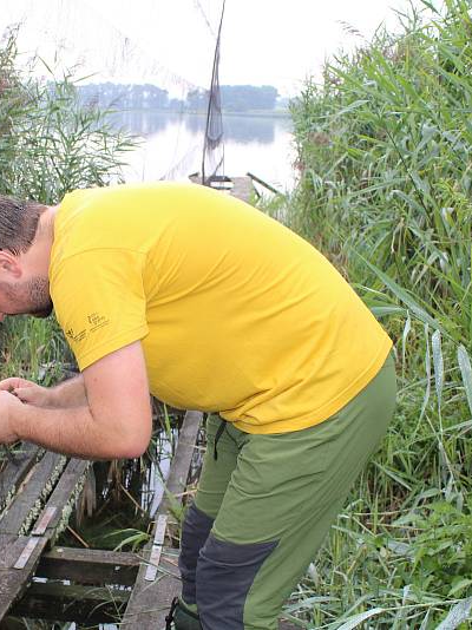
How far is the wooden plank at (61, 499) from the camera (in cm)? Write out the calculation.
Edges: (83, 460), (42, 536)
Real size ≈ 36.1 cm
Apparent size = √((83 - 42)² + (536 - 460)²) = 86 px
Focal length ≈ 900 px
Depth = focal length · real size / apparent size = 900 · 36.1 / 86 = 377.8 cm
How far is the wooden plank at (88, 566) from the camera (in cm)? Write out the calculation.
Edges: (38, 562), (138, 571)
Real size ≈ 36.0 cm
Apparent size = √((138 - 38)² + (571 - 562)²) = 100 px
Depth = focal length · real size / apparent size = 900 · 36.0 / 100 = 324.0 cm
